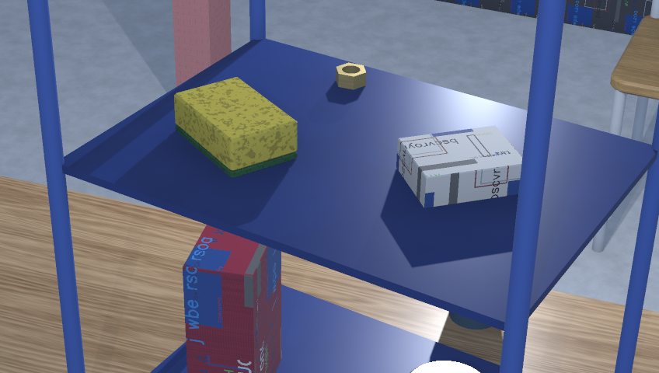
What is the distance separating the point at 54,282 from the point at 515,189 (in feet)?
2.00

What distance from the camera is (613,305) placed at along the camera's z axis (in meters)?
1.42

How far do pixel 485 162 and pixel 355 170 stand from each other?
11.0 cm

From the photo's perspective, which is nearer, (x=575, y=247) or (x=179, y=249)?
(x=575, y=247)

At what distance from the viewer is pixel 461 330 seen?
4.513ft

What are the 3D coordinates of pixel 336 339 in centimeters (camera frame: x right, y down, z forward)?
(0.8, 15.7, 134.7)

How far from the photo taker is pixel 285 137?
1.07 metres

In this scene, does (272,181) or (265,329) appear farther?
(265,329)

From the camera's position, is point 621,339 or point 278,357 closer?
point 621,339

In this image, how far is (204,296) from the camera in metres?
1.17

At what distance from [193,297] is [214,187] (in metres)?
0.17

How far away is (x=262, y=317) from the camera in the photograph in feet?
3.96

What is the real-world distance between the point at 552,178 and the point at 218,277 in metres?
0.31

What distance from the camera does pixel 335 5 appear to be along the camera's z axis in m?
4.42

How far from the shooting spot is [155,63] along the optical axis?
13.155 feet

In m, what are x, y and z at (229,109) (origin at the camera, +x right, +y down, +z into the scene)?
(-0.083, -0.064, 1.082)

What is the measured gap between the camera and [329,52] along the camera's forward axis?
4098 millimetres

